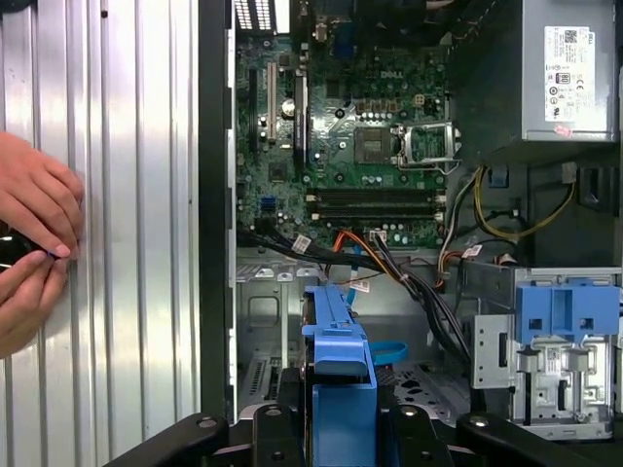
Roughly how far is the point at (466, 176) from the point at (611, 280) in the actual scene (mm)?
193 mm

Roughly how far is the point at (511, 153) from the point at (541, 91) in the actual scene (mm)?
65 mm

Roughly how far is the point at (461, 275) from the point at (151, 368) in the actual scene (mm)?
371 mm

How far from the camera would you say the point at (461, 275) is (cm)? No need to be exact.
39 cm

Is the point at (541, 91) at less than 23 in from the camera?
Yes

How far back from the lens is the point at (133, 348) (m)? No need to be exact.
0.46 m

